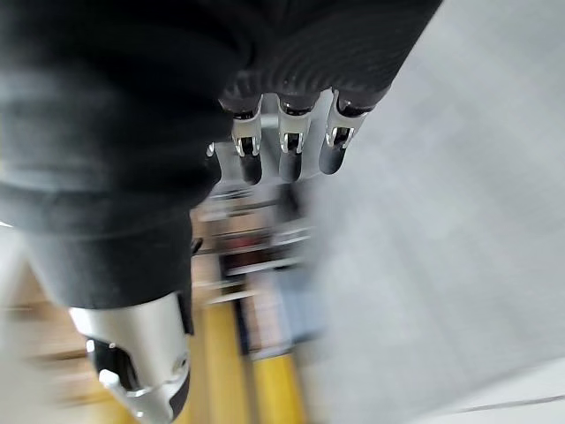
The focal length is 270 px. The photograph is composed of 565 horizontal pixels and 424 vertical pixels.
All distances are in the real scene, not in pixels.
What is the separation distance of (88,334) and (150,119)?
0.057 m

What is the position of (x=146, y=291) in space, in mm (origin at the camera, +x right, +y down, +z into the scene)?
(-31, 17, 66)

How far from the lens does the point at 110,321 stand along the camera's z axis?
6.4cm

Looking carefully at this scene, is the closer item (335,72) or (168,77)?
(168,77)

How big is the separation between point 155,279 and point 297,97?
0.331 ft

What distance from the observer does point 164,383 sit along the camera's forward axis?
0.284ft

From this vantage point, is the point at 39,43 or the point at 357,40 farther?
the point at 357,40

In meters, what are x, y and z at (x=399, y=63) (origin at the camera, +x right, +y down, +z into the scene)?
(0.036, -0.044, 0.074)

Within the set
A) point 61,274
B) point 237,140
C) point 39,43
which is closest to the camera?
point 39,43

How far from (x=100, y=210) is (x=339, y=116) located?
109mm

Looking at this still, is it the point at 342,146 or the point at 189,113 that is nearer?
the point at 189,113

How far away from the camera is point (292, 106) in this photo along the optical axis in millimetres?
133

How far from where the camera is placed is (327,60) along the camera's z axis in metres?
0.063

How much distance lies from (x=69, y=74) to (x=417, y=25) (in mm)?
72

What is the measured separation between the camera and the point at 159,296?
7.1cm

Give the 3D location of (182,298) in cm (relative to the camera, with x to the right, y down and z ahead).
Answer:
(-2.7, 2.3, 8.1)

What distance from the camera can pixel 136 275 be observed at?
0.061 m

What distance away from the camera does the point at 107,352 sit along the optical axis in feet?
0.230

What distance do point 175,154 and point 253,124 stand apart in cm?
8.9

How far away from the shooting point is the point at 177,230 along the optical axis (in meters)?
0.065

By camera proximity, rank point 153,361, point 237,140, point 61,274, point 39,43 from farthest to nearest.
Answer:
1. point 237,140
2. point 153,361
3. point 61,274
4. point 39,43

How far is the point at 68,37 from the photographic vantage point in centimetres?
3.1
